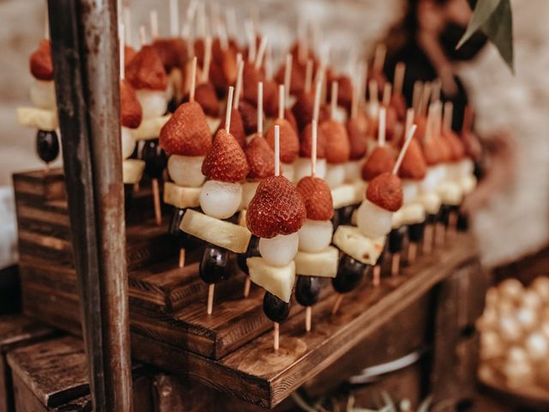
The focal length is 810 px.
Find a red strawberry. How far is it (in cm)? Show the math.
Pixel: (275, 209)
Edge pixels: (262, 237), (288, 180)
Apparent span = √((288 − 262)² + (237 − 180)²) = 63 px
True span ≈ 3.2 cm
Depth = focal length × true span ÷ apparent span = 810 × 3.2 ÷ 63 = 41.1 cm
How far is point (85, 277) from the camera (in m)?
0.359
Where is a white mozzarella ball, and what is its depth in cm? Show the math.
Pixel: (220, 198)
Edge pixels: (200, 202), (241, 196)
Apparent span = √((241 − 200)² + (202 − 196)²) = 41 px
True span ≈ 2.3 cm
Depth = focal length × true span ÷ apparent span = 810 × 2.3 ÷ 41 = 45.4 cm
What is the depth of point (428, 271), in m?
0.620
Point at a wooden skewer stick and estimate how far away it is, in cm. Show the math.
Pixel: (260, 108)
Edge pixels: (260, 81), (260, 135)
Apparent span = 135 − 81 = 54 px
True span ≈ 3.0 cm
Depth = focal length × true span ÷ apparent span = 810 × 3.0 ÷ 54 = 45.0 cm
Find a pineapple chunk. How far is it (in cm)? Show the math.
Pixel: (215, 231)
Edge pixels: (183, 219), (248, 243)
Apparent span = √((248 − 183)² + (243 − 219)²) = 69 px
True span ≈ 3.8 cm
Depth = focal length × true span ÷ apparent span = 810 × 3.8 ÷ 69 = 44.6 cm
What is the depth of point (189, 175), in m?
0.468
